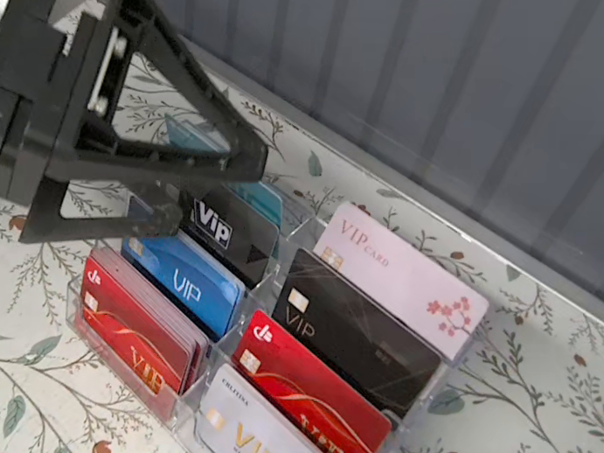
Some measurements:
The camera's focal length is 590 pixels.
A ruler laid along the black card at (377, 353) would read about 8.3 centimeters.
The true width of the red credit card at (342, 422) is 3.4 centimeters.
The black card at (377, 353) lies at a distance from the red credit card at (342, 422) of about 3.6 centimeters.
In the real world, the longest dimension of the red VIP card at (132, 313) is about 8.7 centimeters.
